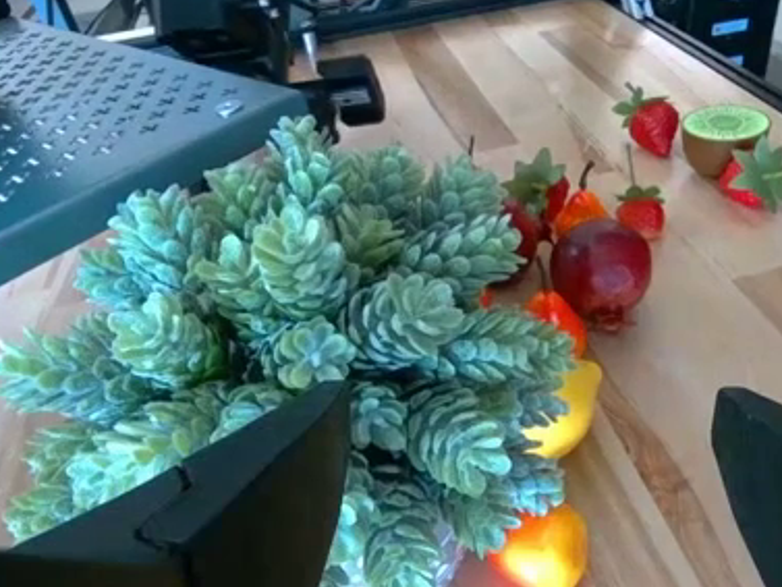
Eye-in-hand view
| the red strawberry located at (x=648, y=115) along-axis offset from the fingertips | 14.6 inches |
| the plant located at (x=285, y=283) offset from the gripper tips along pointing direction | 1.6 inches |
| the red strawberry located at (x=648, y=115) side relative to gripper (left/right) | Right |
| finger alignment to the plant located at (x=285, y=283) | Left 2.0 inches; up 0.5 inches |
